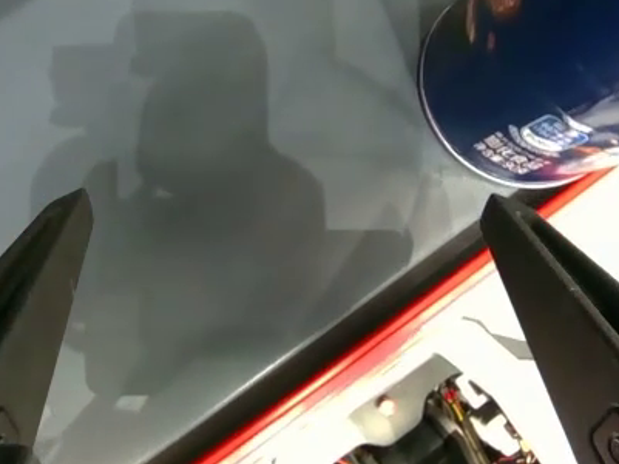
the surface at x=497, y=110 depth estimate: 0.135 m
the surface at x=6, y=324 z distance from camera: 0.080 m
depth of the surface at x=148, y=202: 0.153 m
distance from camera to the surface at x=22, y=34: 0.153 m
